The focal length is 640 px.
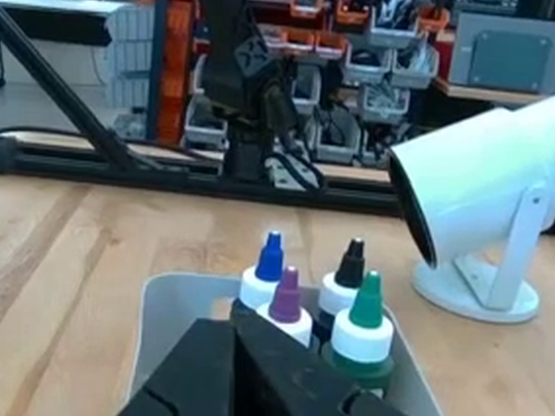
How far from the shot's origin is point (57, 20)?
360.0 cm

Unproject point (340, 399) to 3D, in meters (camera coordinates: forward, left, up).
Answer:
(0.073, -0.007, -0.022)

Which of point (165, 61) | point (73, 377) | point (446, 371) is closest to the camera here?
point (73, 377)

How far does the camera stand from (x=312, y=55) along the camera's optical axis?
7.214ft

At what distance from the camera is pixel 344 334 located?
303 mm

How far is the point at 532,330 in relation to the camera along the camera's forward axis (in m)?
0.546

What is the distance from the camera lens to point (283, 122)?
72.0 centimetres

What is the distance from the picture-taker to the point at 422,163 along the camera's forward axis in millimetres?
521

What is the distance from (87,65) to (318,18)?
1896 millimetres

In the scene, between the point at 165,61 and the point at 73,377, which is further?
the point at 165,61

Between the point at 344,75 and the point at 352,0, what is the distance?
0.827 feet

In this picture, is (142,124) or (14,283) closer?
(14,283)

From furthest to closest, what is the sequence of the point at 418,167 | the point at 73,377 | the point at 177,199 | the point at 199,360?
the point at 177,199, the point at 418,167, the point at 73,377, the point at 199,360

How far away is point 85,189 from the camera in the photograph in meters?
0.692

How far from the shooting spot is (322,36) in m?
2.252

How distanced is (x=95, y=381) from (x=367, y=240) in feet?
1.186

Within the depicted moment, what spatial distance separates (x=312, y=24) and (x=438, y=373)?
1951 millimetres

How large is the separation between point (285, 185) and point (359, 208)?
8.8 centimetres

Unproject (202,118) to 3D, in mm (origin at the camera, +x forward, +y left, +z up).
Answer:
(2349, 283, 329)

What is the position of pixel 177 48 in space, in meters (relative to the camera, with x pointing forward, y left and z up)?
(2.481, 0.399, 0.627)

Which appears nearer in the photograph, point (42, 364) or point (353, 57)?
point (42, 364)

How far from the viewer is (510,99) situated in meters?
2.235

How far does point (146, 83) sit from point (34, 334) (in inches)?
90.11
